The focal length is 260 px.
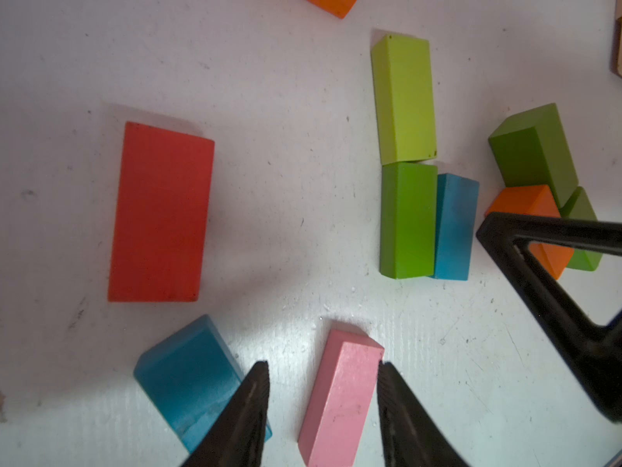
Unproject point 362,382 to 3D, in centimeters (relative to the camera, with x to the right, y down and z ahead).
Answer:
(2.7, 7.3, 13.8)

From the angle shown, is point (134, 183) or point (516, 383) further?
point (516, 383)

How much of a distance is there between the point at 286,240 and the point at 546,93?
9.67 inches

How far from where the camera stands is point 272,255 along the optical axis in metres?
0.13

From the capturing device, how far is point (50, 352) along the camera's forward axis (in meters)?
0.10

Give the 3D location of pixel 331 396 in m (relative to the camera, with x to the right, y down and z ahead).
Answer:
(0.011, 0.076, 0.132)

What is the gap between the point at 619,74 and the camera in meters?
0.24

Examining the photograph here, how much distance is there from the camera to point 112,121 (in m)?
0.10

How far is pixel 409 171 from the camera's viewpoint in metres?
0.14

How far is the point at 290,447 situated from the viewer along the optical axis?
142 millimetres

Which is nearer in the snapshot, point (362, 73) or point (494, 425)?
point (362, 73)

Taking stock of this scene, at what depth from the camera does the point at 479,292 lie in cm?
18.9

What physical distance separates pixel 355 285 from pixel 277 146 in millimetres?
83

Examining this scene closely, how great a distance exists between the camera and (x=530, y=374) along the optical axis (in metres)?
0.22

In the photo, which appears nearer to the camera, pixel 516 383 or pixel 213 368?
pixel 213 368

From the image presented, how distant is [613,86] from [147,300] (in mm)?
423

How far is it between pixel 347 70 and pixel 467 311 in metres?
0.17

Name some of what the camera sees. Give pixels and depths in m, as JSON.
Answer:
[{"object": "pink block", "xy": [343, 395], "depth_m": 0.134}]
